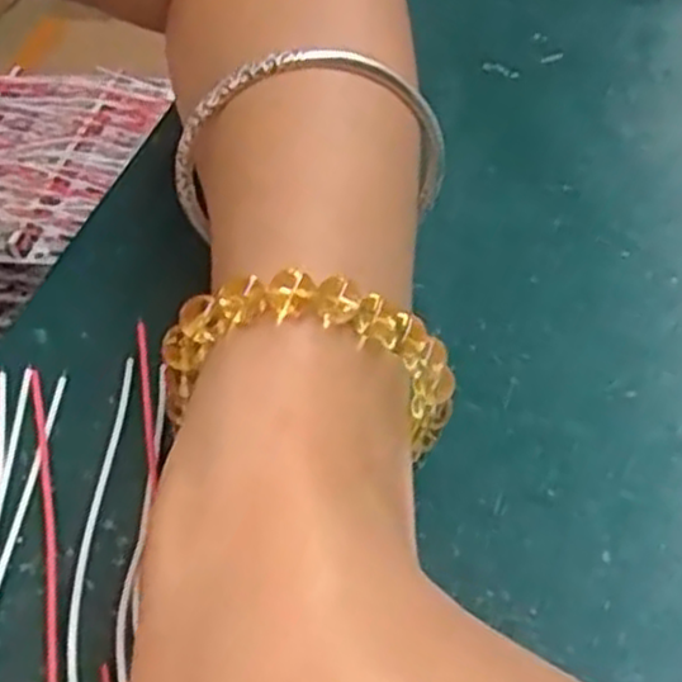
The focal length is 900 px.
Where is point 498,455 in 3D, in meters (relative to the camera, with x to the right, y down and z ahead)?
(0.036, 0.026, 0.204)

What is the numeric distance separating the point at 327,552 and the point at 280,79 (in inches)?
4.28

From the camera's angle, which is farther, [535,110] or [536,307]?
[535,110]

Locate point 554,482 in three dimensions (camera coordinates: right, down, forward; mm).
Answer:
(48, 31, 198)

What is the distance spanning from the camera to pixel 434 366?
0.553 feet

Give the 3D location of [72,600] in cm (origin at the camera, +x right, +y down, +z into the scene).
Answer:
(-5.4, 5.3, 19.1)

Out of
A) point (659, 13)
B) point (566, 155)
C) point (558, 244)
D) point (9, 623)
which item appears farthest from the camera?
point (659, 13)

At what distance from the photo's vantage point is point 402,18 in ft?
0.81

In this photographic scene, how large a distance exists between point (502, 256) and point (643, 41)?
0.367ft

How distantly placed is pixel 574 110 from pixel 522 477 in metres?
0.14

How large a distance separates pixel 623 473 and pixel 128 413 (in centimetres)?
11.4

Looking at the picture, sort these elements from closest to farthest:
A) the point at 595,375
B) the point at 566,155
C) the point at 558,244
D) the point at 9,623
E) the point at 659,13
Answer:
1. the point at 9,623
2. the point at 595,375
3. the point at 558,244
4. the point at 566,155
5. the point at 659,13

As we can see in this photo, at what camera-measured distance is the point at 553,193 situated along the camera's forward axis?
25.9 cm

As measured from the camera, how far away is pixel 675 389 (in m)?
0.21

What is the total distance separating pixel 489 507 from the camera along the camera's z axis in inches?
7.75

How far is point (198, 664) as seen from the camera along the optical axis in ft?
0.39

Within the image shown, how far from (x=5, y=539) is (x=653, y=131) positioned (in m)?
0.21

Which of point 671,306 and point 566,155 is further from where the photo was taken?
point 566,155

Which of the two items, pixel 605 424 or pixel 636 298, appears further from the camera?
pixel 636 298

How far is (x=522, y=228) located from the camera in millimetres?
250

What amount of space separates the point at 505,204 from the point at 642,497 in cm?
9.8

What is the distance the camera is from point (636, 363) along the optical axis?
0.21 metres

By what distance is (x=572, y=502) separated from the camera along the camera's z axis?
196 mm
